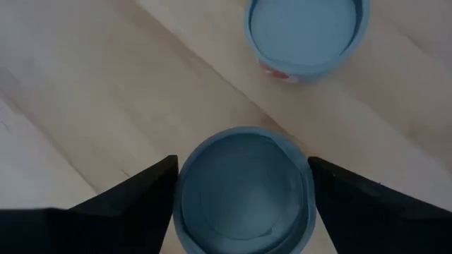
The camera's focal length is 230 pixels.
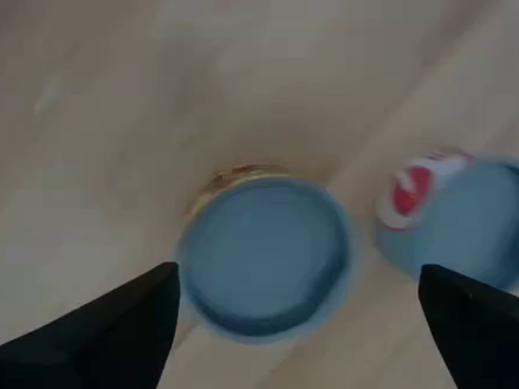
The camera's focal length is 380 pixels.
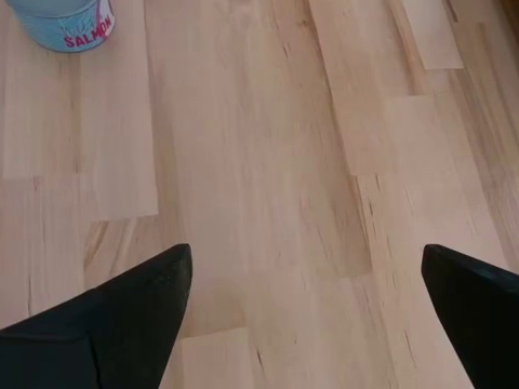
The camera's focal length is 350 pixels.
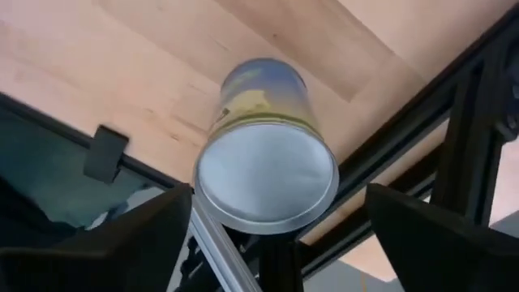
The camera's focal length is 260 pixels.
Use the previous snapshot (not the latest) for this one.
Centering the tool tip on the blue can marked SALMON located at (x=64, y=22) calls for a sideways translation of 0.15m left.
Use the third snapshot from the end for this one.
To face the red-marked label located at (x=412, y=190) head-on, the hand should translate 0.05m right and 0.01m up.
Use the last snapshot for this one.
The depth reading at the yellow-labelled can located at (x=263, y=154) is 0.11m.
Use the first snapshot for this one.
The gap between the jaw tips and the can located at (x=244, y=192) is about 0.01m.
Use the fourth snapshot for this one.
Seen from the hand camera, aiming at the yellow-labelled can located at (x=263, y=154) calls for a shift up.
